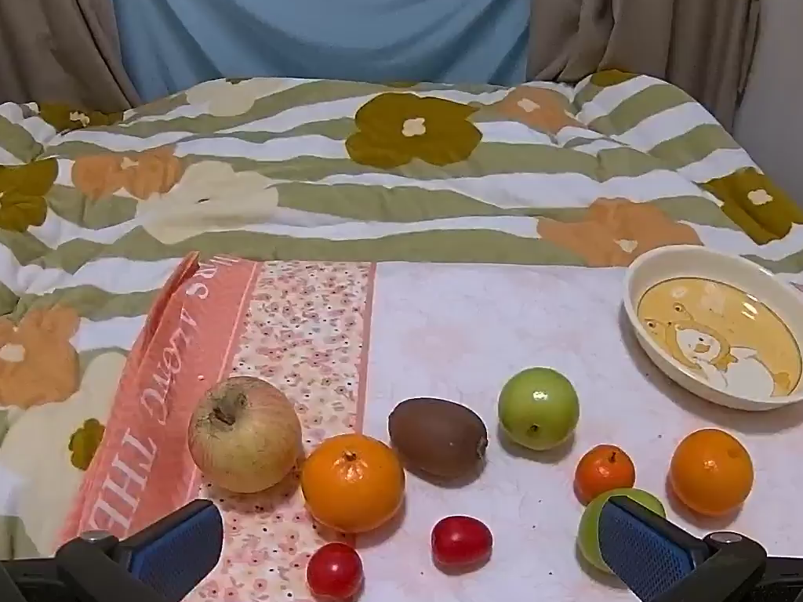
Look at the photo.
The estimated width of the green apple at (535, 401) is 5 cm.
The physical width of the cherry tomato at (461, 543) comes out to 4 cm.
